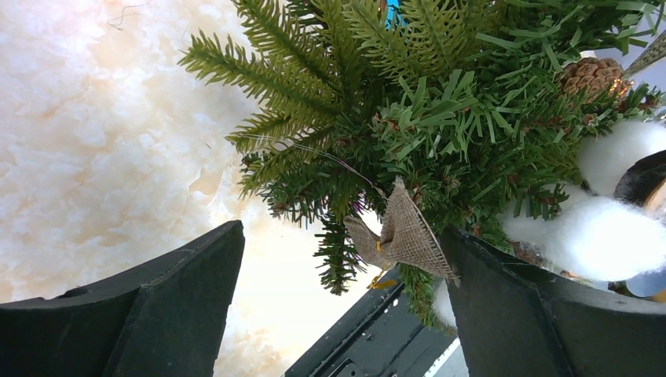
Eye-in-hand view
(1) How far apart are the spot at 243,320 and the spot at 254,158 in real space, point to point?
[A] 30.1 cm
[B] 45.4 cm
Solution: A
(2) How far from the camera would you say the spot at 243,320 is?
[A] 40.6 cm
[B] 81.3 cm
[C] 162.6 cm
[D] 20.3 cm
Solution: A
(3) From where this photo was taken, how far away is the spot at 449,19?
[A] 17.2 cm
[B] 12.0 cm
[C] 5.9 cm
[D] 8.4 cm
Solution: B
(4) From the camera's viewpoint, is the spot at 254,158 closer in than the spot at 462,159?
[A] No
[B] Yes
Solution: A
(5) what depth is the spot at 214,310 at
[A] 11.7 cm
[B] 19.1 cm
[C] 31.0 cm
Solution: A
